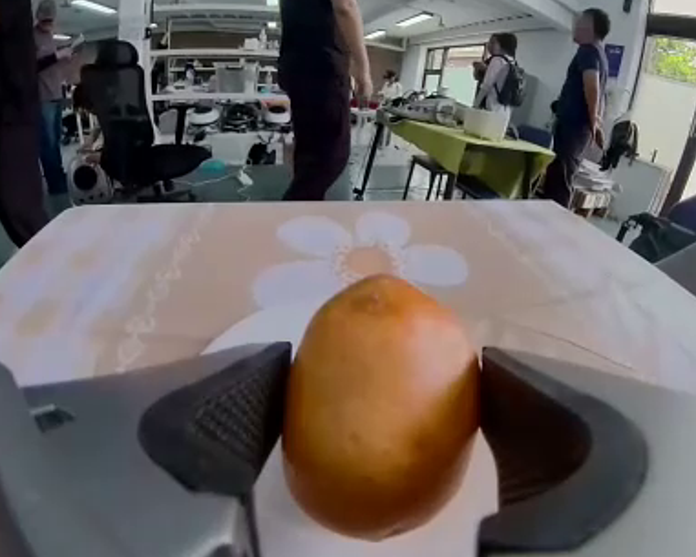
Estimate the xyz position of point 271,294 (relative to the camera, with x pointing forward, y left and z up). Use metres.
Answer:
(0.196, 0.053, -0.012)

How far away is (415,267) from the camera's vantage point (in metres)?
0.23

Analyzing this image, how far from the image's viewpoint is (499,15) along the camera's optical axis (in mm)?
2883

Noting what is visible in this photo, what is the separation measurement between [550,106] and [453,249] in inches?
184.02

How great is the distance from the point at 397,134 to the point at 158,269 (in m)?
1.58

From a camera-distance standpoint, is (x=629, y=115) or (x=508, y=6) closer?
(x=629, y=115)

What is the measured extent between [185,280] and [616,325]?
0.34 metres

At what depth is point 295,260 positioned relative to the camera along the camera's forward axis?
228mm

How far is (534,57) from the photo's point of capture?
9.422 ft

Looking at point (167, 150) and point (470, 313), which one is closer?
point (470, 313)

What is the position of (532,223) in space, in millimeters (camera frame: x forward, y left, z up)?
(299, -235, 62)

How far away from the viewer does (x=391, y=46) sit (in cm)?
427.6

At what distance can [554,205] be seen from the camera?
1.169 feet

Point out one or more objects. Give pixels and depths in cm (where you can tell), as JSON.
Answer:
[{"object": "yellow-green table", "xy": [490, 156], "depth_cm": 132.8}, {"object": "beige-and-white checked cloth", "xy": [84, 273]}]

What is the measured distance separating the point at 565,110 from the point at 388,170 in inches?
81.99

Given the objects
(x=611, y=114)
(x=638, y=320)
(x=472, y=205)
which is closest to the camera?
(x=638, y=320)

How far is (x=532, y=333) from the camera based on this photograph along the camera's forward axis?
167mm

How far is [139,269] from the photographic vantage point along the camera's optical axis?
0.20 metres
